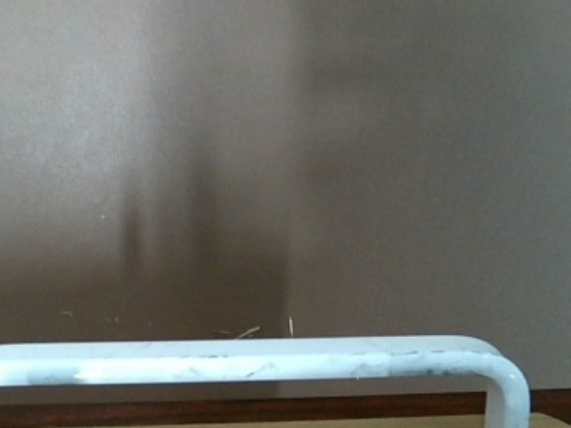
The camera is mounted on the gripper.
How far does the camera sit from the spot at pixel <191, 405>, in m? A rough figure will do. 0.20 m.
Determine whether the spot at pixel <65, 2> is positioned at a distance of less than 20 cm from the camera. No.
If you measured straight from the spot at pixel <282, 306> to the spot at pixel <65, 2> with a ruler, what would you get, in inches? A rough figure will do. 7 in.
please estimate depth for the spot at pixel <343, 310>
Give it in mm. 323 mm.
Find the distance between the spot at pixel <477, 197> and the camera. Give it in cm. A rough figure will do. 32 cm.
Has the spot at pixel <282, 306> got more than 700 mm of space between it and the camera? No.
